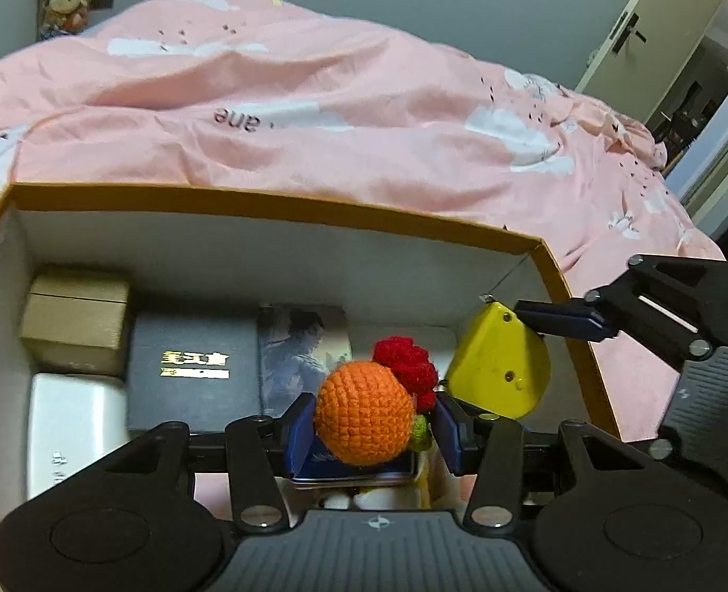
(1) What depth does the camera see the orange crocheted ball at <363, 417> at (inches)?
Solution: around 5.2in
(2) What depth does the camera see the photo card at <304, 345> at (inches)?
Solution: around 9.2in
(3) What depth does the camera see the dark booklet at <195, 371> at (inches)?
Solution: around 7.5in
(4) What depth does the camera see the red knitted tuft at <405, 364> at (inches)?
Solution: around 5.8in
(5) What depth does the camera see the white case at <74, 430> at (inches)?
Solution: around 5.9in
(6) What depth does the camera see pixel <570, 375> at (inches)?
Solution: around 7.8in
